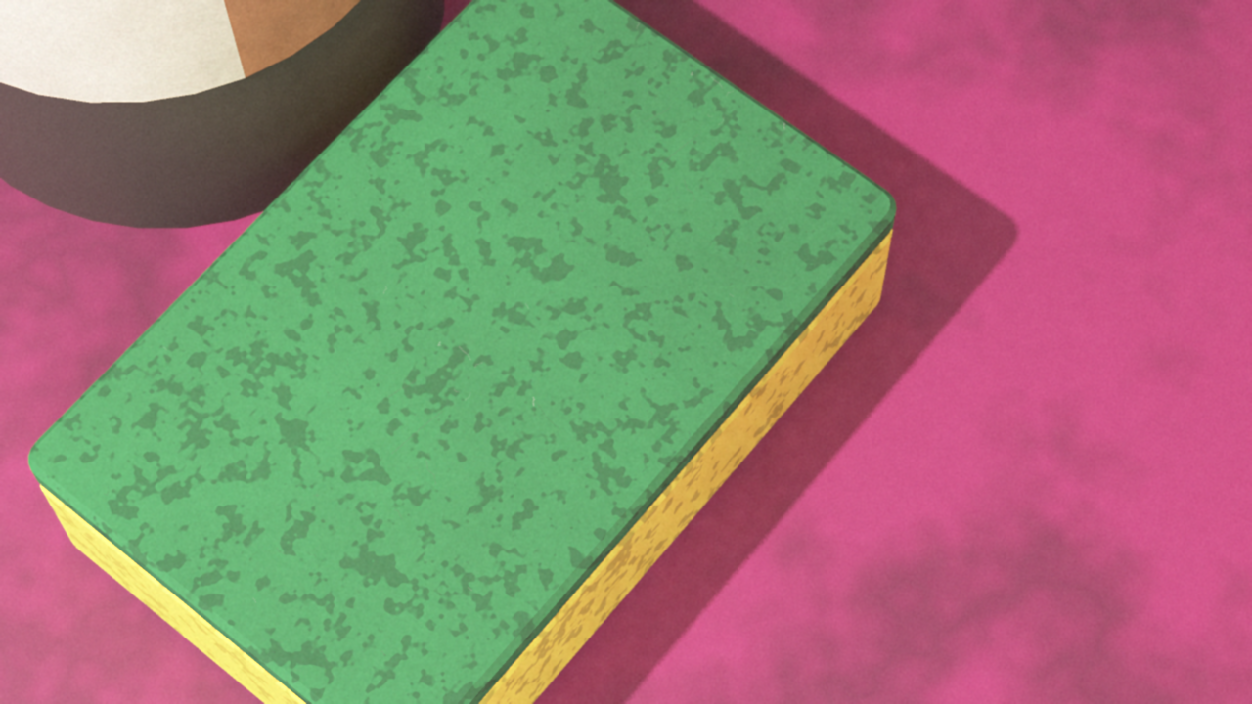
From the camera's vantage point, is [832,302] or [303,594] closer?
[303,594]

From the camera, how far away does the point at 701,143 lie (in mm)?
384

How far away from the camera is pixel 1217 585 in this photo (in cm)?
38.7

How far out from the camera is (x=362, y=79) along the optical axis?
402 mm

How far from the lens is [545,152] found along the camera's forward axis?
383mm

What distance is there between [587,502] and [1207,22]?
144mm

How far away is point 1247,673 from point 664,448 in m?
0.094

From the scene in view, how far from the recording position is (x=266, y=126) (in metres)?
0.394

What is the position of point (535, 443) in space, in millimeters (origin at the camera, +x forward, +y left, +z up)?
(364, 13, -13)

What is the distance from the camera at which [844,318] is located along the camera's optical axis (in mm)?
392

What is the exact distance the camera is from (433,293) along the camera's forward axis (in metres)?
0.374

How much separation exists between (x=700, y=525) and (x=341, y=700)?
69 millimetres

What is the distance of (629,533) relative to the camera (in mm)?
366

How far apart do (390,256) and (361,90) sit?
3.9 centimetres

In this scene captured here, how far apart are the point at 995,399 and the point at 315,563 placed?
4.38 inches

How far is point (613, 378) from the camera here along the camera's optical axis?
36.8cm

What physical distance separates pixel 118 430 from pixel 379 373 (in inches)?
1.47

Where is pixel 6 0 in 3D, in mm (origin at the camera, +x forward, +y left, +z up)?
(355, 85, 48)

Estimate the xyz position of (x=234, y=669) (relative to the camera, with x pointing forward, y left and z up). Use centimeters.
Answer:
(37.4, 5.7, -4.6)

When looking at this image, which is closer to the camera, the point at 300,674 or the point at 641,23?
the point at 300,674
